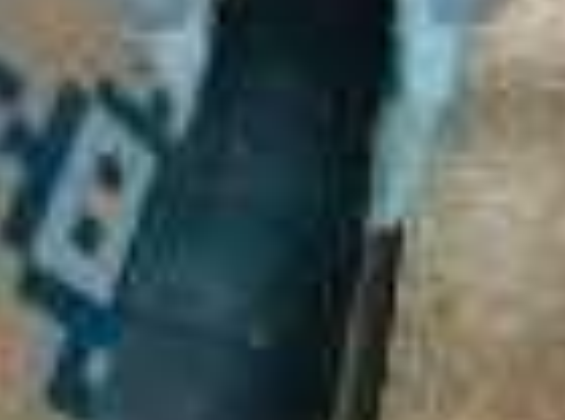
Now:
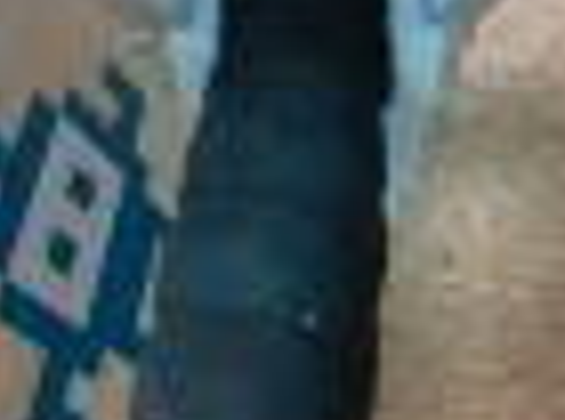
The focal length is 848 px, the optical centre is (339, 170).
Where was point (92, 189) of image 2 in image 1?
moved
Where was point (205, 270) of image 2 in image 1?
moved
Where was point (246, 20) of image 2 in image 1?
moved
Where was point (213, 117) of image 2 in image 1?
moved
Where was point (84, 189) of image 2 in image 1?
moved
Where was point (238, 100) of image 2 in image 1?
moved
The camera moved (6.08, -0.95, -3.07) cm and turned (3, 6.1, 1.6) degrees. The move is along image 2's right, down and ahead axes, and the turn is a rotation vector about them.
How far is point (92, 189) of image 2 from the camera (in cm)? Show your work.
Match in image 1: it moved, so can't triangulate
Depth ≈ 17.1 cm
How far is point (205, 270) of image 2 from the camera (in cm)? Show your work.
Match in image 1: it moved, so can't triangulate
Depth ≈ 12.8 cm
